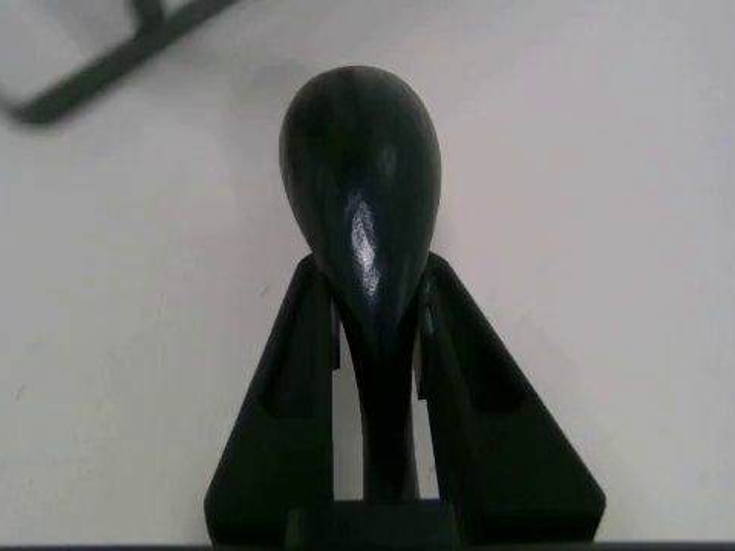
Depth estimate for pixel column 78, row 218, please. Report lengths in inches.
4.5 inches
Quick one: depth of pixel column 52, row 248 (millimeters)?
112 millimeters
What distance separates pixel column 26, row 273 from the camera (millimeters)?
112 millimeters
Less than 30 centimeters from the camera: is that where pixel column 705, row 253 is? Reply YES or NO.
YES
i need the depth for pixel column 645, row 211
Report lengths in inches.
6.1 inches
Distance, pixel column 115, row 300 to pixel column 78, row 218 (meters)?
0.022 meters
